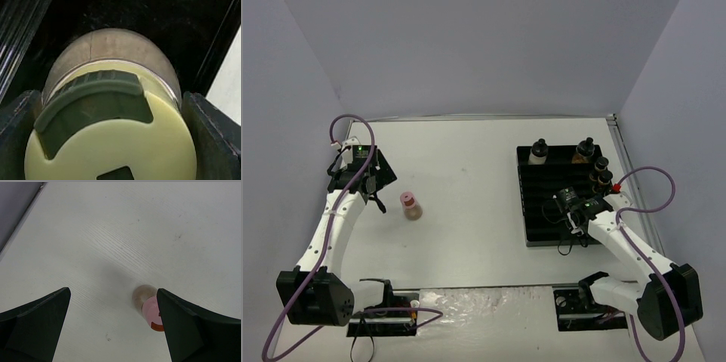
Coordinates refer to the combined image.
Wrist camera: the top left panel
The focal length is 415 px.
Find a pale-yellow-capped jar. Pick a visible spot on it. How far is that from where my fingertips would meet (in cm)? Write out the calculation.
Where the fingertips would meet: at (111, 103), depth ~ 14.9 cm
Pale-yellow-capped jar: at (112, 174), depth ~ 10.4 cm
Ahead = object depth - fingertip depth = 10.4 - 14.9 = -4.5 cm
Right of the fingertips ~ 0.0 cm
Down from the fingertips ~ 1.2 cm
Straight-line distance = sqrt(ahead**2 + right**2 + down**2) = sqrt((-4.5)**2 + 0.0**2 + 1.2**2) = 4.7 cm
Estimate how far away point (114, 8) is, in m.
0.247
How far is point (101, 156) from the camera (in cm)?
10.3
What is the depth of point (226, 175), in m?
0.090
